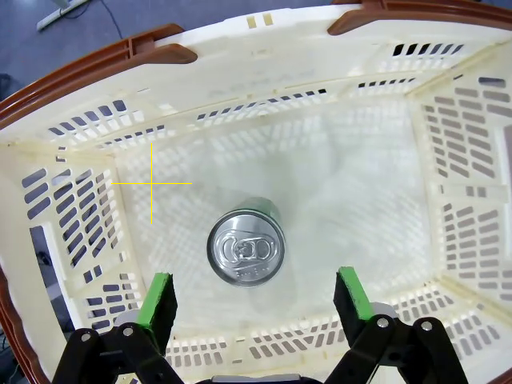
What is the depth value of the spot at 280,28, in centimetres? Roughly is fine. approx. 12 centimetres
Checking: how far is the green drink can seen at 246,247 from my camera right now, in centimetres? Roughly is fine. approx. 18 centimetres
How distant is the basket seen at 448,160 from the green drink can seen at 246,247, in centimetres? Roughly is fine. approx. 23 centimetres
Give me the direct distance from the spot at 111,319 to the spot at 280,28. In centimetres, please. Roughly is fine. approx. 27 centimetres
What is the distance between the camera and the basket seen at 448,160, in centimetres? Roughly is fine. approx. 25 centimetres
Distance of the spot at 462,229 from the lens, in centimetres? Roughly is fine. approx. 25 centimetres
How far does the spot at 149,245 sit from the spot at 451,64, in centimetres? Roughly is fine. approx. 36 centimetres
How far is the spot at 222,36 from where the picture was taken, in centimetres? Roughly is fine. approx. 11 centimetres
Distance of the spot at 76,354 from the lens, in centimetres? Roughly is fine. approx. 8 centimetres
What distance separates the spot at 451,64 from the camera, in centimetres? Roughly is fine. approx. 19 centimetres
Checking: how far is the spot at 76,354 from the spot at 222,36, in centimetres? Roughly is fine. approx. 14 centimetres
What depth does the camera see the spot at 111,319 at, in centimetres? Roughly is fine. approx. 24 centimetres
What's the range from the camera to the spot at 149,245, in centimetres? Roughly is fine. approx. 32 centimetres
